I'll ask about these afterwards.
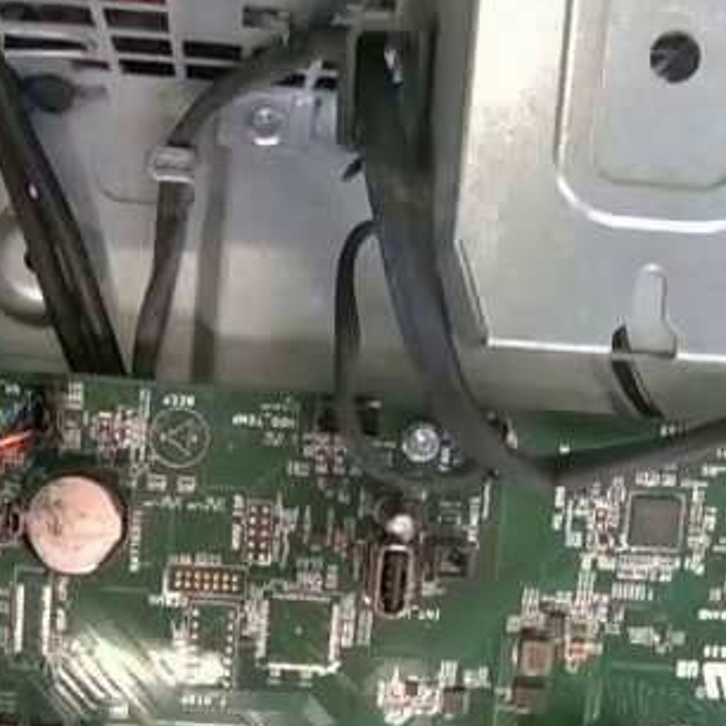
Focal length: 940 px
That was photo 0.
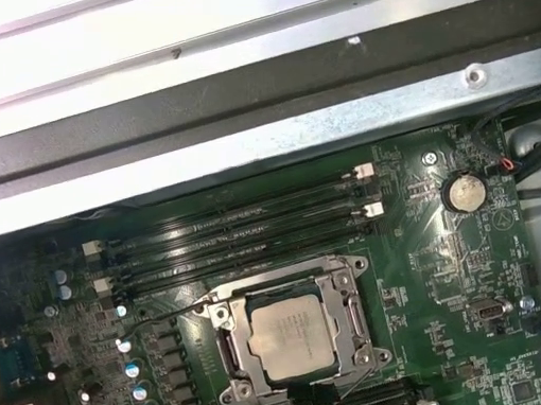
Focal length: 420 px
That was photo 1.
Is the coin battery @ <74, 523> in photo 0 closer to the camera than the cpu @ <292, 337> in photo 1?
Yes
